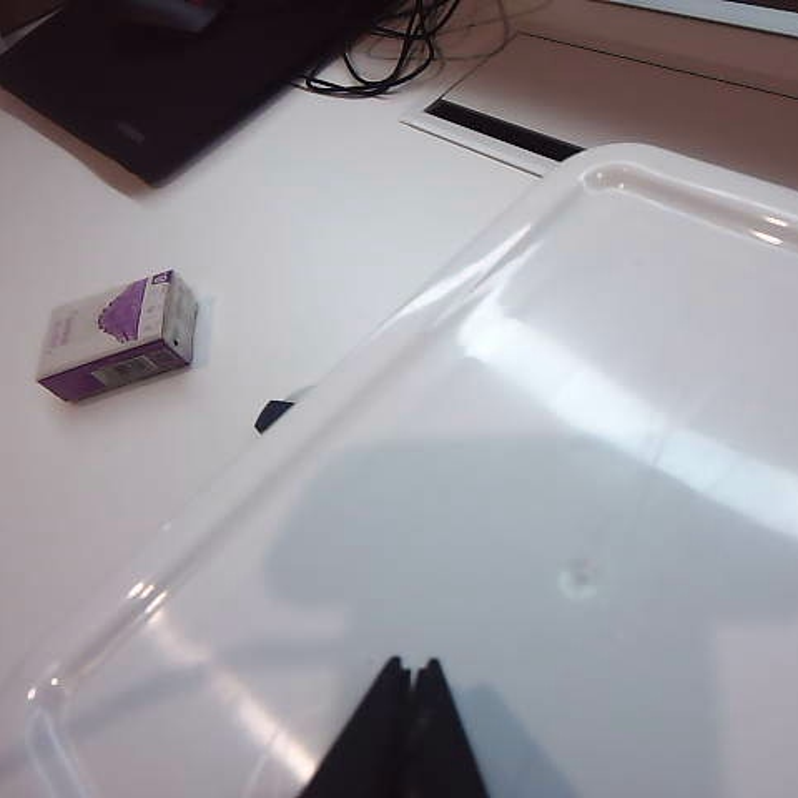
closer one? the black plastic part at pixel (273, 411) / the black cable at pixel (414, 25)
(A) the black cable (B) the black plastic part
B
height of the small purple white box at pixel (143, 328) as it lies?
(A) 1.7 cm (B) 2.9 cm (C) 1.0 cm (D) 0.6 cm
B
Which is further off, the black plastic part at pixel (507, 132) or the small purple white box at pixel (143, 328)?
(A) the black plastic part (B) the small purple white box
A
